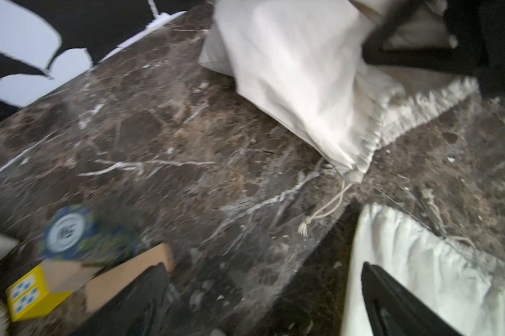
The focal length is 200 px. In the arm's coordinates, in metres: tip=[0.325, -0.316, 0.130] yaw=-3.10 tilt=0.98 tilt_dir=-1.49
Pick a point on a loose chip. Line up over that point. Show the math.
Loose chip: at (78, 230)
Where the gripper would land: (270, 276)
Gap right in the image ~ -0.145 m
Gap up in the image ~ 0.030 m
Image right, in the arm's axes = (cos(yaw), sin(yaw)) = (cos(-3.10), sin(-3.10)) = (-0.999, -0.042)
Image up, in the arm's axes = (-sin(yaw), cos(yaw)) = (0.042, -0.999)
Move = gap right * image right + gap up * image up = -0.145 * (-0.999, -0.042) + 0.030 * (0.042, -0.999) = (0.146, -0.024) m
New position = tip + move = (0.325, -0.316) + (0.146, -0.024) = (0.471, -0.340) m
Distance to move = sqrt(0.146**2 + (-0.024)**2) = 0.148 m
Already lined up (within 0.02 m)? 0.148 >= 0.02, so no
